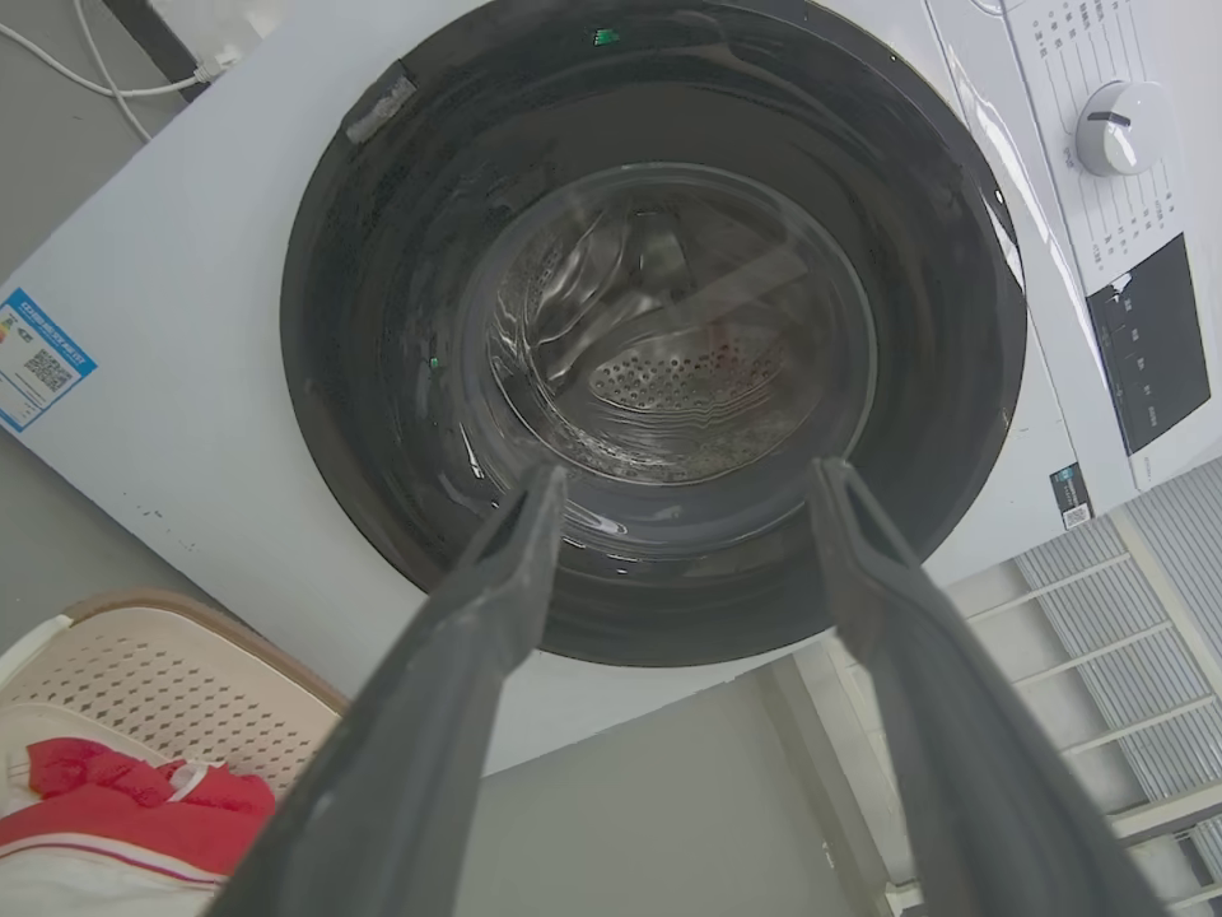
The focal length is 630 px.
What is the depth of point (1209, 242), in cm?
45.7
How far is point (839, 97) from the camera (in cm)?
34.2
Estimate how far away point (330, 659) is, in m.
0.592
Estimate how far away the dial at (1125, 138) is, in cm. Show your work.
True size ~ 5.5 cm
Endpoints: (1125, 82), (1125, 175)
Size in the image = 175 - 82 = 93 px
Depth = focal length * true size / size in the image = 630 * 5.5 / 93 = 37.3 cm
